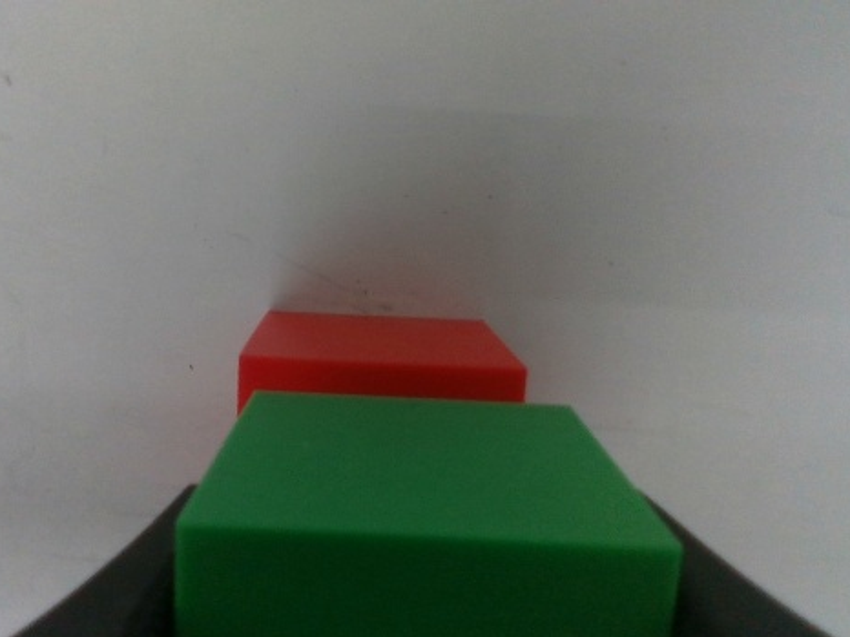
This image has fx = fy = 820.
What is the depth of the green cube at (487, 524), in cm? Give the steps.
True span ≈ 5.2 cm
Edge pixels: (176, 524), (664, 524)
Span in pixels = 664 - 176 = 488 px
Distance from the camera = focal length * true span / span in pixels = 820 * 5.2 / 488 = 8.7 cm
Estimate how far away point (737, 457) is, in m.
0.189
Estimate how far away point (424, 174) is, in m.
0.179
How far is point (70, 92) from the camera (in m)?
0.176
